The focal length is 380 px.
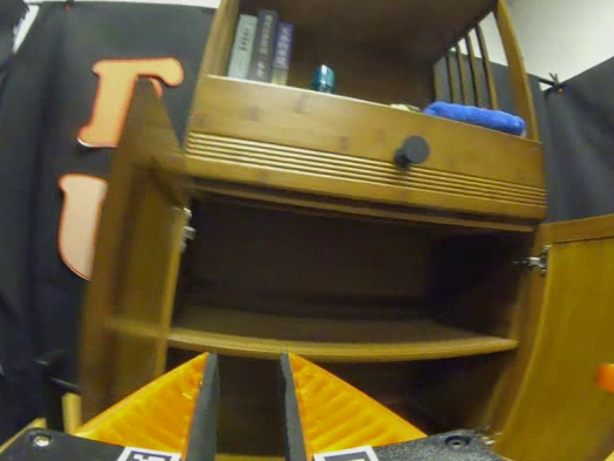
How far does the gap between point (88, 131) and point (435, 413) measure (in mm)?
1188

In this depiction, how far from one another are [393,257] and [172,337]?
54.8 centimetres

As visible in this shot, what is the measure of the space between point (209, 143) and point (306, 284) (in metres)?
0.470

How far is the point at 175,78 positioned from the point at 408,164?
0.775 metres

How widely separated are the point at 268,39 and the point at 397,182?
43.5 cm

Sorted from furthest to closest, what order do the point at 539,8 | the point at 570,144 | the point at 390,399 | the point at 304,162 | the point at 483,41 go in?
the point at 539,8, the point at 570,144, the point at 390,399, the point at 483,41, the point at 304,162

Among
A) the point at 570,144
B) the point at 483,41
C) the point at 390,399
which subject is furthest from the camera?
the point at 570,144

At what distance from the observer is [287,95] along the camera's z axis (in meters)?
0.468

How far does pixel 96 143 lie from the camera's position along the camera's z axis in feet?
2.873

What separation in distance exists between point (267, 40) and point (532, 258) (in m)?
0.664

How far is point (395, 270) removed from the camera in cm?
84.4

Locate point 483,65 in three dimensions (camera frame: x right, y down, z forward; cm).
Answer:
(41.7, -39.8, 70.9)

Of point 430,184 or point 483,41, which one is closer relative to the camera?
point 430,184

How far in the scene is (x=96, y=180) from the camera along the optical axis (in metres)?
0.876

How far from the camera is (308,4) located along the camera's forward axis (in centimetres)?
75.6

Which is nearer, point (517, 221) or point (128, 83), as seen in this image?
point (517, 221)

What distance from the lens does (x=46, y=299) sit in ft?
2.868

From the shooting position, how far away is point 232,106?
45.1cm

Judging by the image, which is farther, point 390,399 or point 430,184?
point 390,399

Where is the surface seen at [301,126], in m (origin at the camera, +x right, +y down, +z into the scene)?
(-0.005, -0.151, 0.465)

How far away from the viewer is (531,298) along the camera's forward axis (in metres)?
0.531

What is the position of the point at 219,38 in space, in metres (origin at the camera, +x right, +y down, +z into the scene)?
(-0.131, -0.339, 0.503)

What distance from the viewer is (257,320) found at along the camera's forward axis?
2.085 ft
